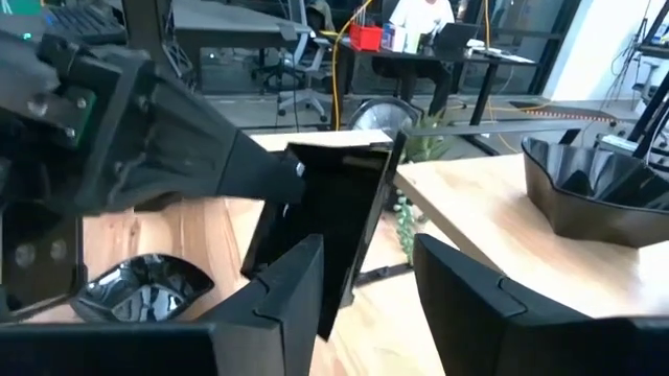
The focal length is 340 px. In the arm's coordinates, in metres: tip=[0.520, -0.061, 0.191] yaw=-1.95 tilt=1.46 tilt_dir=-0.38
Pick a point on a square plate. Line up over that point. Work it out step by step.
Square plate: at (340, 209)
Where the gripper would land: (357, 348)
Gap right in the image ≈ -0.011 m
Gap up in the image ≈ 0.025 m
Image right, in the arm's axes = (cos(yaw), sin(yaw)) = (cos(-1.95), sin(-1.95)) = (-0.370, -0.929)
Image up, in the arm's axes = (-sin(yaw), cos(yaw)) = (0.929, -0.370)
Move = gap right × image right + gap up × image up = -0.011 × (-0.370, -0.929) + 0.025 × (0.929, -0.370) = (0.027, 0.001) m
New position = tip + move = (0.520, -0.061) + (0.027, 0.001) = (0.547, -0.060) m
Distance to move = √(0.027² + 0.001²) = 0.027 m
Lined up already (within 0.02 m)? 0.027 ≥ 0.02, so no
